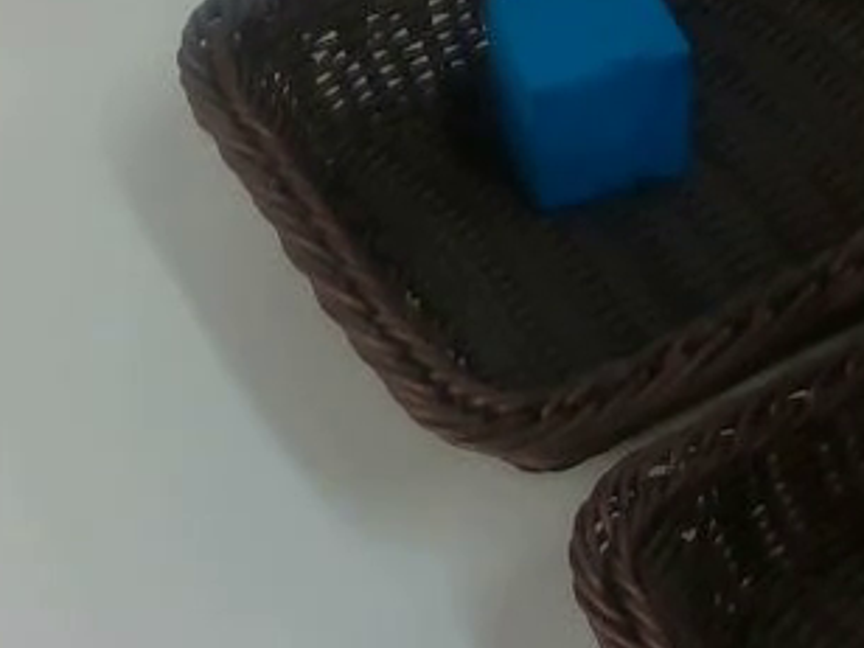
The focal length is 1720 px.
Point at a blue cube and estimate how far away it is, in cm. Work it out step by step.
Pixel: (593, 74)
Opposite edges: (496, 106), (689, 57)
Size in pixels = sqrt((689 - 496)**2 + (106 - 57)**2) = 199 px
Actual size ~ 5.9 cm
Distance from the camera = focal length * actual size / size in pixels = 1720 * 5.9 / 199 = 51.0 cm
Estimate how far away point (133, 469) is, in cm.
51.3
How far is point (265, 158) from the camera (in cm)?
48.7
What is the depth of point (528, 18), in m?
0.516
